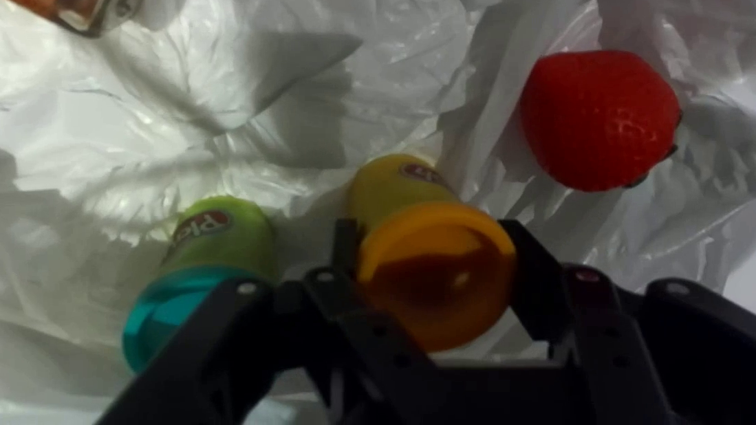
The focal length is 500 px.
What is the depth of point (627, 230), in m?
0.17
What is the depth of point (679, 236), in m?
0.17
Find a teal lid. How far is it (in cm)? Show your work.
Pixel: (173, 296)
Opposite edges: (122, 346), (220, 267)
Size in the image = sqrt((220 - 122)^2 + (346 - 267)^2) = 126 px
True size: about 3.6 cm
Depth = focal length * true size / size in the image = 500 * 3.6 / 126 = 14.3 cm
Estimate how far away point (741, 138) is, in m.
0.16
